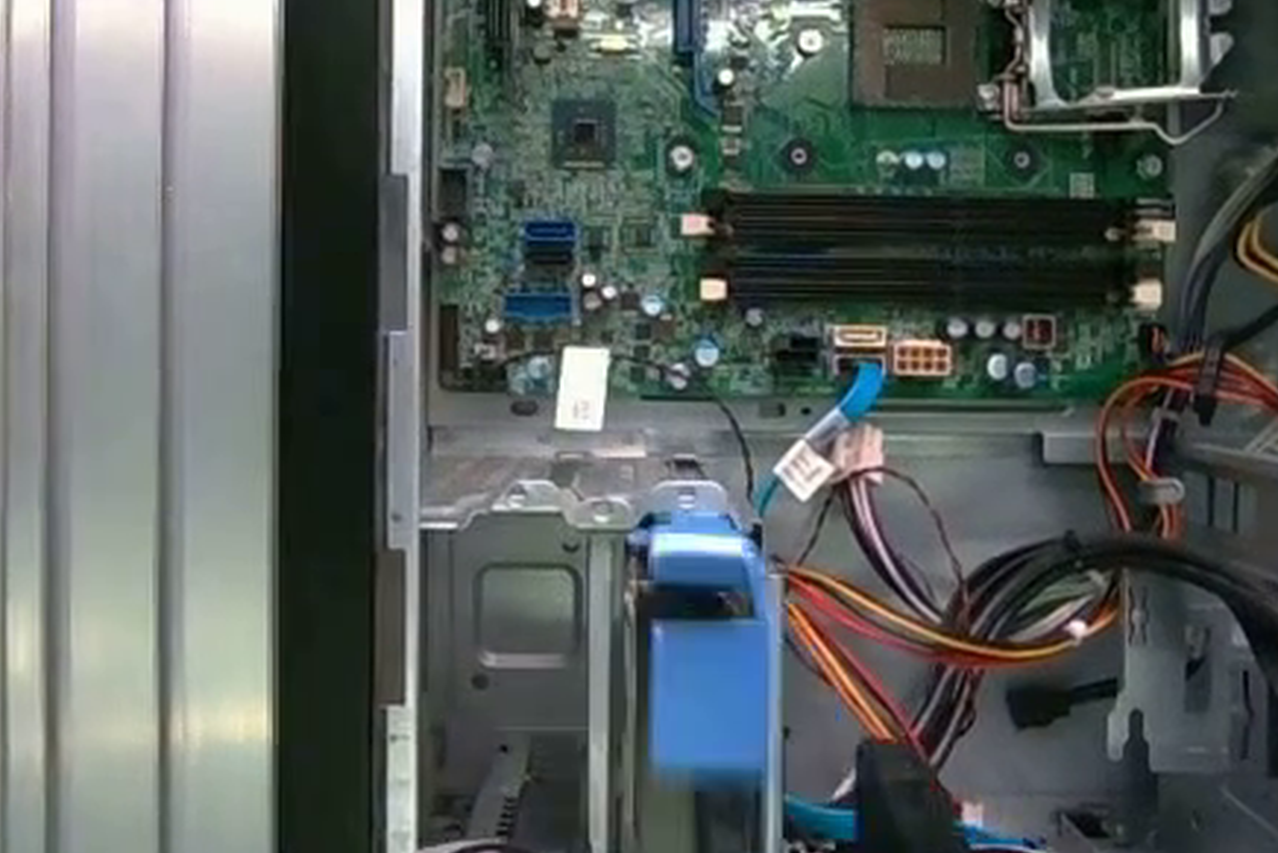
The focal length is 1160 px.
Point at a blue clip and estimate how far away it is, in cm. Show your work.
Location: (710, 661)
Edges: (649, 651), (772, 645)
Size in the image = sqrt((772 - 649)^2 + (651 - 645)^2) = 123 px
Physical size ≈ 2.1 cm
Depth = focal length * physical size / size in the image = 1160 * 2.1 / 123 = 19.8 cm
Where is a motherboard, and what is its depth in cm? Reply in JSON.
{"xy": [728, 159], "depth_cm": 38.5}
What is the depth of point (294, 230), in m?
0.228
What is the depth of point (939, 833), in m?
0.117
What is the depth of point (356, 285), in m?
0.229
